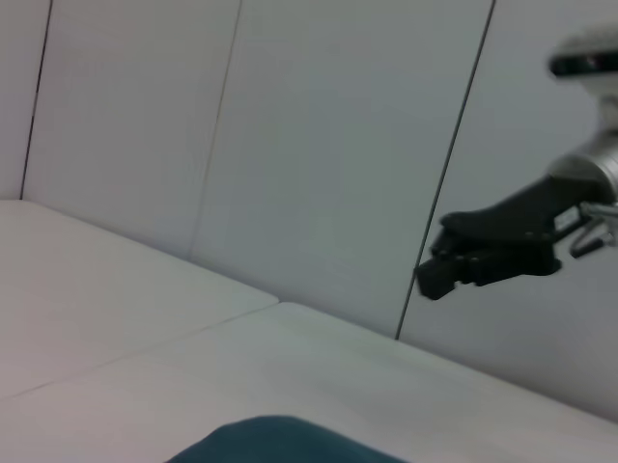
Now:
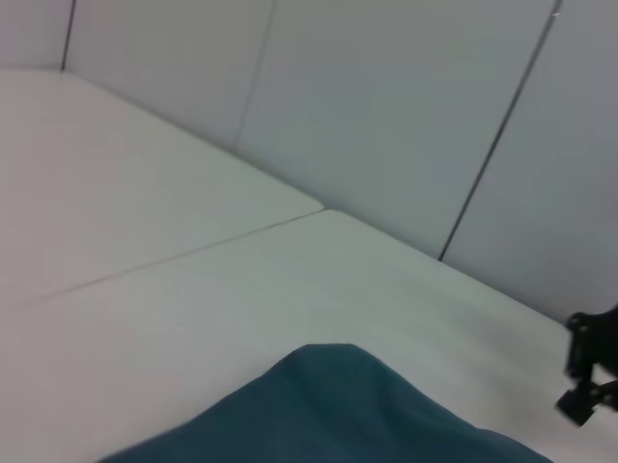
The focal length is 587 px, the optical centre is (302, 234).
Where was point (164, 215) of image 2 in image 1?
[112, 319]
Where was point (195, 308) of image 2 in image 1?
[138, 401]
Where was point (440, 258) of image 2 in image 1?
[396, 338]
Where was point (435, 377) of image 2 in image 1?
[389, 449]
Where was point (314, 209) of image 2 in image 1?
[268, 303]
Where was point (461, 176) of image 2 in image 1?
[403, 255]
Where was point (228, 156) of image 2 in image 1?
[182, 262]
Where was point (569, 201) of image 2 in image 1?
hidden
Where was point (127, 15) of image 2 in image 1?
[80, 143]
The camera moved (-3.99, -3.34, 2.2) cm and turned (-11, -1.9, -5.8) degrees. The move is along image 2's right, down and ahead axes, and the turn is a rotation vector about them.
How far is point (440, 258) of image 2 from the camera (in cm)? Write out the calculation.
Same point in image 1: (396, 338)
Lens distortion: small
Corrected for the turn = (396, 338) rotated by (11, 1.9, 5.8) degrees = (409, 234)
Shift in x = 409 - 440 = -31 px
Pixels from centre = 409 - 302 = 107 px
Depth = (focal length * move right - pixels from centre * move ahead) / shift = (587 * (-3.99) - 107 * 2.2) / (-31) = (-2342.13 - 235.4) / (-31) = -2577.53 / (-31) = 83.1 cm
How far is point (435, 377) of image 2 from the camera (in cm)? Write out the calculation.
Same point in image 1: (389, 449)
Lens distortion: small
Corrected for the turn = (389, 449) rotated by (11, 1.9, 5.8) degrees = (388, 337)
Shift in x = 388 - 435 = -47 px
Pixels from centre = 388 - 302 = 86 px
Depth = (focal length * move right - pixels from centre * move ahead) / shift = (587 * (-3.99) - 86 * 2.2) / (-47) = (-2342.13 - 189.2) / (-47) = -2531.33 / (-47) = 53.9 cm
